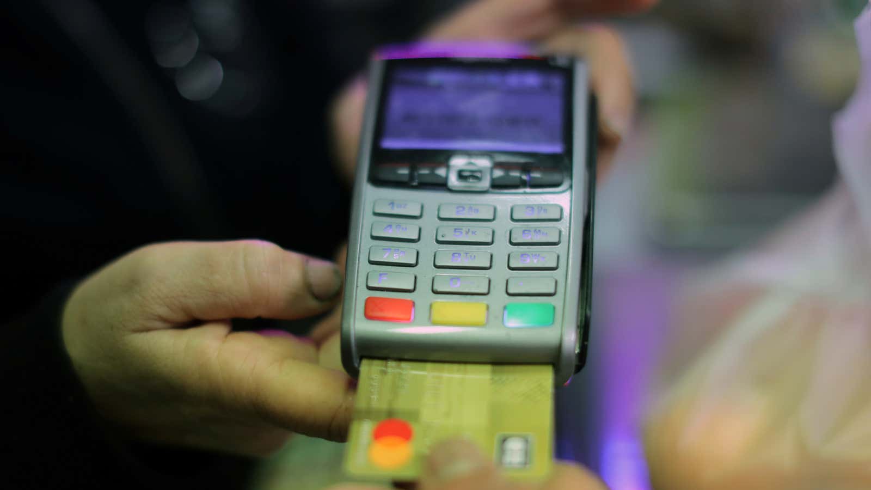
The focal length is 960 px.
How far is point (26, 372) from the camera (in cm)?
32.5
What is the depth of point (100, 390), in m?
0.330
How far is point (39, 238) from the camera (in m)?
0.415
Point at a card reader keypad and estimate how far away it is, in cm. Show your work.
Pixel: (462, 258)
Opposite edges: (368, 260), (558, 263)
Size in pixels = √((558 - 368)² + (263 - 260)²) = 190 px
True size ≈ 6.1 cm
Distance from the camera = focal length · true size / size in pixels = 960 · 6.1 / 190 = 30.8 cm
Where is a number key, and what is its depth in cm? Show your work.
Pixel: (464, 236)
Opposite edges: (435, 234), (492, 236)
Size in pixels = √((492 - 435)² + (236 - 234)²) = 57 px
True size ≈ 1.8 cm
Distance from the camera = focal length · true size / size in pixels = 960 · 1.8 / 57 = 30.3 cm
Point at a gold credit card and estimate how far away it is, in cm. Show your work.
Pixel: (451, 413)
Opposite edges: (351, 422), (551, 411)
Size in pixels = √((551 - 351)² + (422 - 411)²) = 200 px
True size ≈ 5.9 cm
Distance from the camera = focal length · true size / size in pixels = 960 · 5.9 / 200 = 28.3 cm
